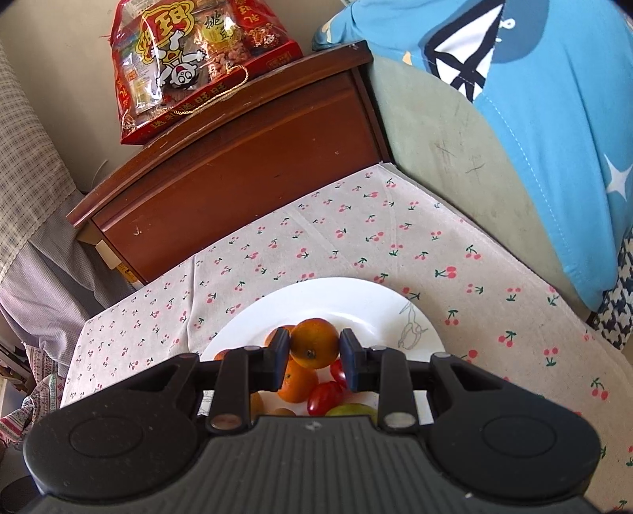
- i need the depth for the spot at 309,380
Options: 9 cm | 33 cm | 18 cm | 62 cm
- 18 cm
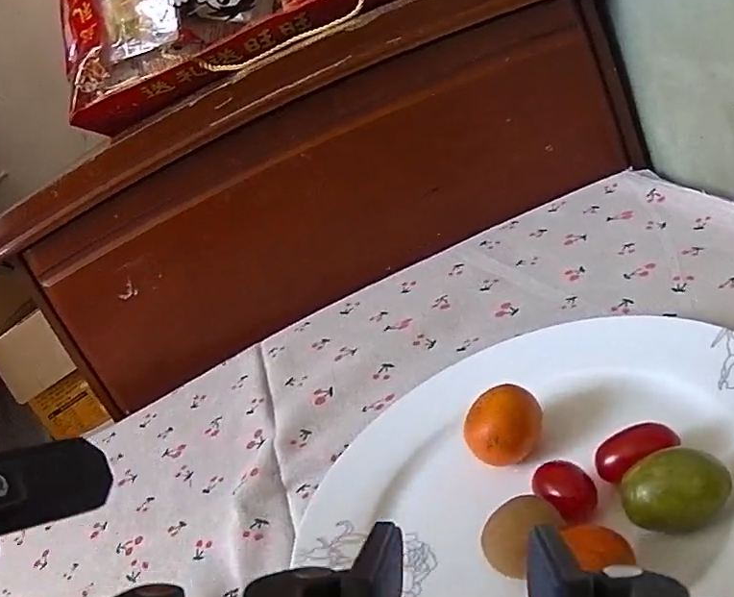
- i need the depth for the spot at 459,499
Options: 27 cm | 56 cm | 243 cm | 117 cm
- 27 cm
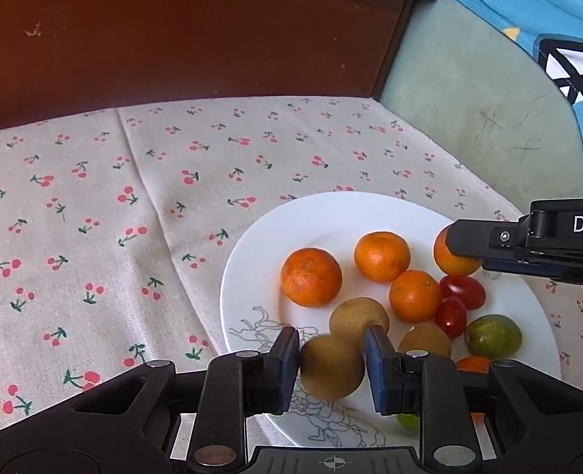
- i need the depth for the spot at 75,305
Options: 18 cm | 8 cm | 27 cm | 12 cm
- 18 cm
